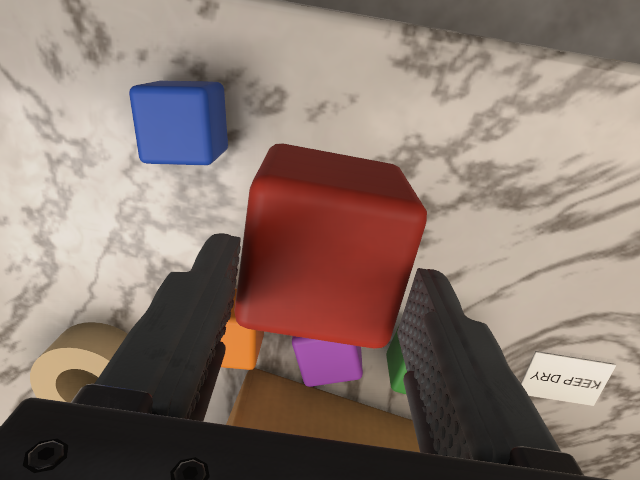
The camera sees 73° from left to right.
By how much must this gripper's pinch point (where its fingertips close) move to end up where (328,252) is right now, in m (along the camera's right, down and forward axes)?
(0.002, -0.012, -0.007)

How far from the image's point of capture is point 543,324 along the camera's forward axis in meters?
0.459

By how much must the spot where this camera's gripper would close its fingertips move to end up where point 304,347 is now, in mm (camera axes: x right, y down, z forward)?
(-16, 85, 258)

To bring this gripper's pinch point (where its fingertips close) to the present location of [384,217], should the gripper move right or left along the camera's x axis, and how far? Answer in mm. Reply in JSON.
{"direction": "right", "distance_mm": 20}

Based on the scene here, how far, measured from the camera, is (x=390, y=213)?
140 millimetres

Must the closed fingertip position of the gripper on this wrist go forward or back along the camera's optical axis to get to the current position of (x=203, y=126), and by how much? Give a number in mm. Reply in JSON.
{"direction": "forward", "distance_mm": 179}

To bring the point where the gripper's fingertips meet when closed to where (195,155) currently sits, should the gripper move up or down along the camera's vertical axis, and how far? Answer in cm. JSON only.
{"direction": "up", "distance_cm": 8.3}

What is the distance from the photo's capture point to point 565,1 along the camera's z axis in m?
0.976

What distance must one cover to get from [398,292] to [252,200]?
59 millimetres

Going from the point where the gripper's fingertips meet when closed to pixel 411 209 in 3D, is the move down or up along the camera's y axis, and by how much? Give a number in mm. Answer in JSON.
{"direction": "up", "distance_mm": 26}

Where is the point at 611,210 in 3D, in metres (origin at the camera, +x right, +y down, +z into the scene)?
(0.271, -0.027, 0.405)

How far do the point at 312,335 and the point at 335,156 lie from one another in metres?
0.073

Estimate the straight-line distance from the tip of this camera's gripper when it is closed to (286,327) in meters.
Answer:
0.021

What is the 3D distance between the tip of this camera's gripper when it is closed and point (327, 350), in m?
0.273

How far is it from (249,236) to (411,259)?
0.181 ft

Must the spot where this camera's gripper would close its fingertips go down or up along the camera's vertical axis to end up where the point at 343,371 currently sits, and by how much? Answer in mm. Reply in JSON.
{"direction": "down", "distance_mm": 111}

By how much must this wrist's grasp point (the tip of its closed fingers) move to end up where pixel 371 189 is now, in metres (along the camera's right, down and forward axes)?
(0.016, -0.033, -0.007)

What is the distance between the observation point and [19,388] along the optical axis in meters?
0.529

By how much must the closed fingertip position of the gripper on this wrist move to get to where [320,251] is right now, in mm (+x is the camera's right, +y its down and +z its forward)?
(-1, -13, -8)

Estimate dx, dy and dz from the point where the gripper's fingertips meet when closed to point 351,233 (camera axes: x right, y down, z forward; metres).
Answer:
(0.009, -0.019, -0.010)
